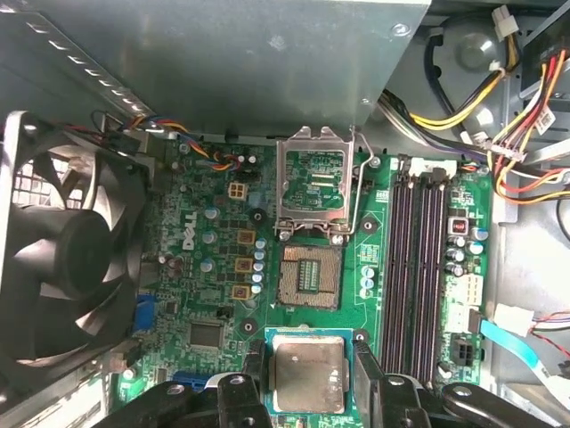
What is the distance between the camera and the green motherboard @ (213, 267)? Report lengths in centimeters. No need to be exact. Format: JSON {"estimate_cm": 24}
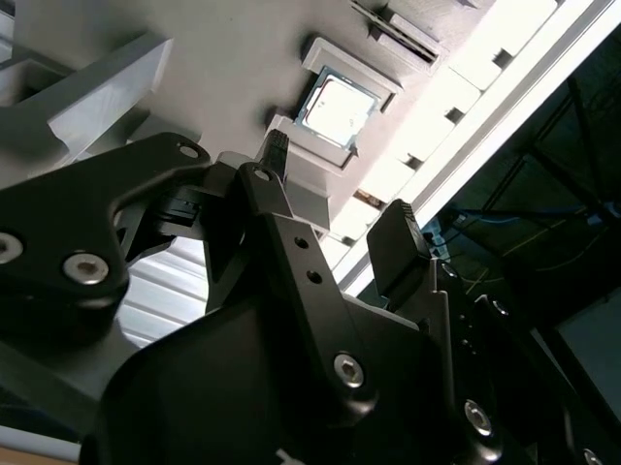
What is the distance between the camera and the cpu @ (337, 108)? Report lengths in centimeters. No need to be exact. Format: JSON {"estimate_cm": 22}
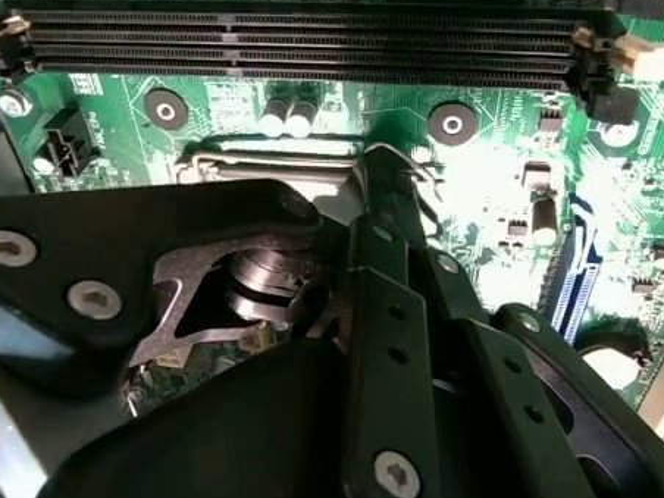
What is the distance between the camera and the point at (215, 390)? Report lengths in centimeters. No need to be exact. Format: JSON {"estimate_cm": 8}
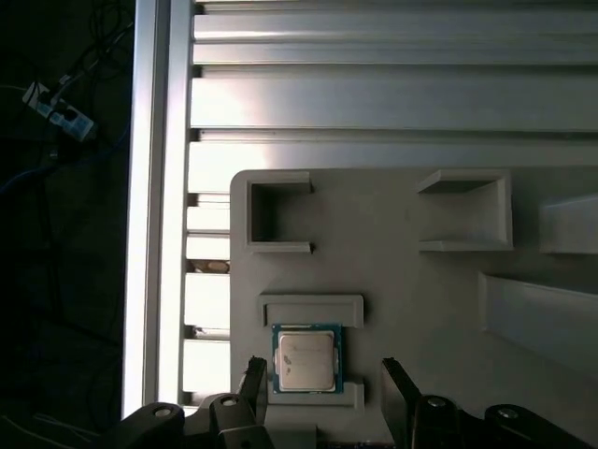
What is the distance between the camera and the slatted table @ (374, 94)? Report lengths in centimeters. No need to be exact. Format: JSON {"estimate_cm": 22}
